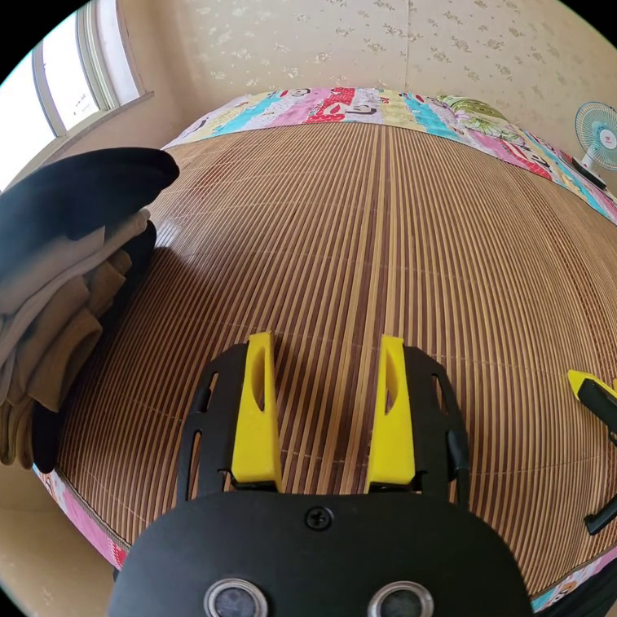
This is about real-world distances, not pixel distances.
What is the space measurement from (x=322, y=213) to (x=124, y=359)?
25.3cm

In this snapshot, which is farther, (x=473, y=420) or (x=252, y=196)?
(x=252, y=196)

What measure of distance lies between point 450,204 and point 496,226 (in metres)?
0.069

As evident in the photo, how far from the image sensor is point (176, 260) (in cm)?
23.8

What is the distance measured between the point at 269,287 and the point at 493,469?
0.226 meters

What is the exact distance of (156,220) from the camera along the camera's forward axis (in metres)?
0.302

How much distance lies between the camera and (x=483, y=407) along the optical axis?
122mm

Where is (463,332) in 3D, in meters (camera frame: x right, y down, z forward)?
(0.122, 0.016, 0.155)

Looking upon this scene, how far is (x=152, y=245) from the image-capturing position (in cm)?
24.8

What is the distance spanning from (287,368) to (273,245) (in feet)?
0.416

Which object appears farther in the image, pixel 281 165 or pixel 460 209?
pixel 281 165

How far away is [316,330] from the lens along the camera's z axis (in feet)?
0.558

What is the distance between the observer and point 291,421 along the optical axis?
13.6cm

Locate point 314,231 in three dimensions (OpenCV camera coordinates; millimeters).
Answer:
(5, -80, 231)

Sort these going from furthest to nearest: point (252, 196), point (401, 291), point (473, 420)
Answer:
point (252, 196), point (401, 291), point (473, 420)

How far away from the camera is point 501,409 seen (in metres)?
0.118

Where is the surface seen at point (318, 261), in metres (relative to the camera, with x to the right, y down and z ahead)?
(0.008, -0.043, 0.208)

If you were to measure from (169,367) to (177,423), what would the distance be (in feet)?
0.157

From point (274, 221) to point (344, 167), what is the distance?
0.515ft

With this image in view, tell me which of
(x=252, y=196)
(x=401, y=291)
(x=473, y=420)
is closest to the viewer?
(x=473, y=420)

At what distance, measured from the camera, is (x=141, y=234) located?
22.5 centimetres

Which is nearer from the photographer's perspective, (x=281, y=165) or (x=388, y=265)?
(x=388, y=265)

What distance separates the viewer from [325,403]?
0.459 feet
